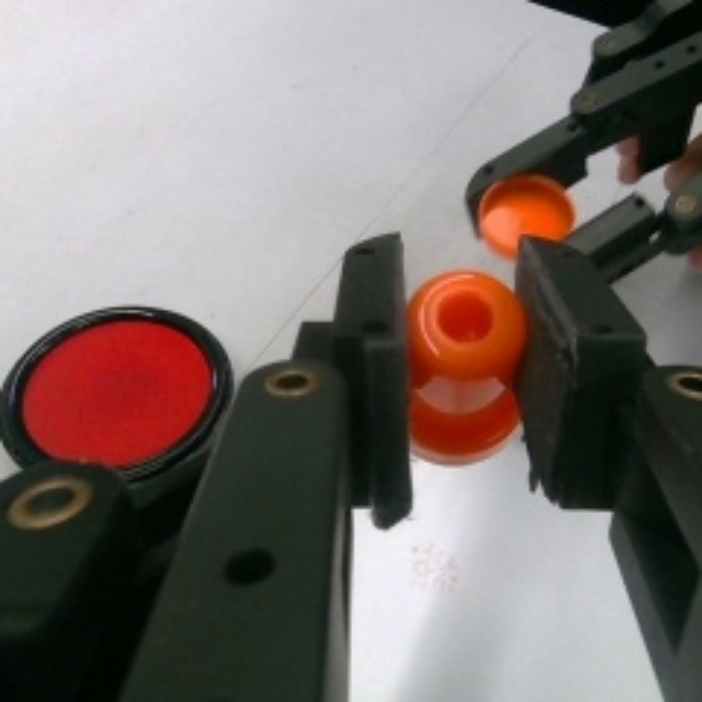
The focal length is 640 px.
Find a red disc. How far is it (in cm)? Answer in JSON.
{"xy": [121, 387], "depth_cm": 19.9}
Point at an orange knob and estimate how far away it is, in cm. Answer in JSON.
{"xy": [463, 311], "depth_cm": 10.0}
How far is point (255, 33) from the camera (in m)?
0.37
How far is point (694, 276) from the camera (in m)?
0.29
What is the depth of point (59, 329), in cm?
20.7
